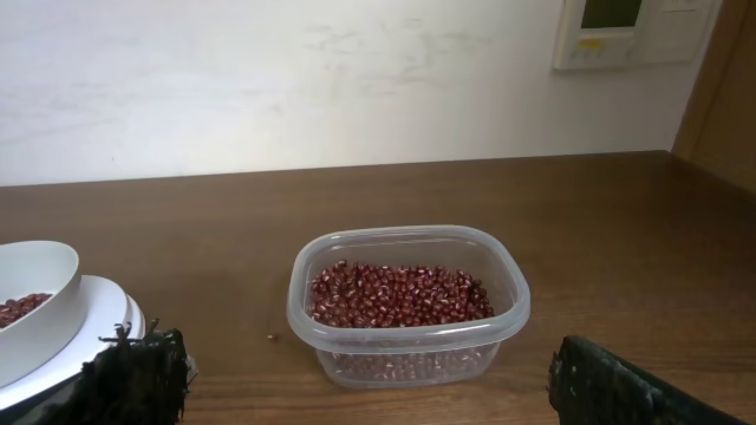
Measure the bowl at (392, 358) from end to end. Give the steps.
Physical size ≈ 15.5 cm
Edges: (287, 313), (530, 299)
Size in the image = sqrt((530 - 287)^2 + (313 - 299)^2) = 243 px
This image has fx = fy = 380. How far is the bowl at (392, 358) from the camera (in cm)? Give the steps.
Depth = focal length * physical size / size in the image = 380 * 15.5 / 243 = 24.2 cm
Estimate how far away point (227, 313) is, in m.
0.345
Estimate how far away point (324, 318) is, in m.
0.260
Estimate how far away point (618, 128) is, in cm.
63.0
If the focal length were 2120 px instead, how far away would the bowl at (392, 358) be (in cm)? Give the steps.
Depth = focal length * physical size / size in the image = 2120 * 15.5 / 243 = 135.2 cm
